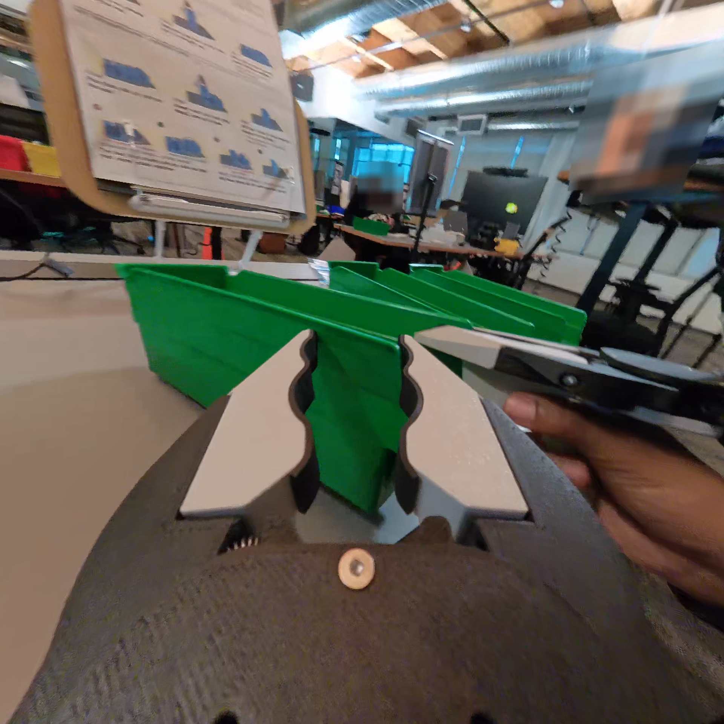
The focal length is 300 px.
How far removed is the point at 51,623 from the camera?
0.443 ft

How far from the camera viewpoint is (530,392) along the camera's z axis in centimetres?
17.1

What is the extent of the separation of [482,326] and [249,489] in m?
0.374

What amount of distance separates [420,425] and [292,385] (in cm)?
4.2

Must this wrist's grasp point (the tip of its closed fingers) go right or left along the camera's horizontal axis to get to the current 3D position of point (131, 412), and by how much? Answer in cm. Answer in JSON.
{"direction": "left", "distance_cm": 19.4}

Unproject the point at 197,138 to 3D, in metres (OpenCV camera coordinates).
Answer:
(-0.229, -0.312, 0.424)

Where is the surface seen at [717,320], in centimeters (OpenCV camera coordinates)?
(531.5, -62.3, 454.3)

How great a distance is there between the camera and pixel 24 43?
4.289 m

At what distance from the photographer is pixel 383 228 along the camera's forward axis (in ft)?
8.960

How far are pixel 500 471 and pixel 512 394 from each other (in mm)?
116

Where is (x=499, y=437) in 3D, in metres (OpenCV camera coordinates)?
(0.036, 0.020, 0.079)

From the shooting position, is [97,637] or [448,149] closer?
[97,637]

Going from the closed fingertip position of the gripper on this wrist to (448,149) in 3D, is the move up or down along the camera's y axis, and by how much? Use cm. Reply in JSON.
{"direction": "up", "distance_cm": 97.2}

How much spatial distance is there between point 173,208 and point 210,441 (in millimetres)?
453

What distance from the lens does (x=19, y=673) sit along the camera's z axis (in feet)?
0.396

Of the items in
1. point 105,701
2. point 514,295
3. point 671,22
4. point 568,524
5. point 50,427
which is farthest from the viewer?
point 671,22

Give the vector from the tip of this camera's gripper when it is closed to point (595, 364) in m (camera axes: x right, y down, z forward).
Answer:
(0.120, 0.016, 0.003)

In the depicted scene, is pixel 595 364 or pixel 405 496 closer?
pixel 405 496

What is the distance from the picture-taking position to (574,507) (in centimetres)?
6.4

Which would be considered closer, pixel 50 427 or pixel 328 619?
pixel 328 619

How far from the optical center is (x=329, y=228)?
421.5 centimetres

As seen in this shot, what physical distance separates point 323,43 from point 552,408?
5715 millimetres

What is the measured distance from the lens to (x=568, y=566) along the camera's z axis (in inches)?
2.14

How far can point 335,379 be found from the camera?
161 mm

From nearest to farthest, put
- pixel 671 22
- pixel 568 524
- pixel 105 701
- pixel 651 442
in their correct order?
pixel 105 701 → pixel 568 524 → pixel 651 442 → pixel 671 22

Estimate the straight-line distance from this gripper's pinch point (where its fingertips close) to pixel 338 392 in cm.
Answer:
3.5

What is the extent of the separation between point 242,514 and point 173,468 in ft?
0.073
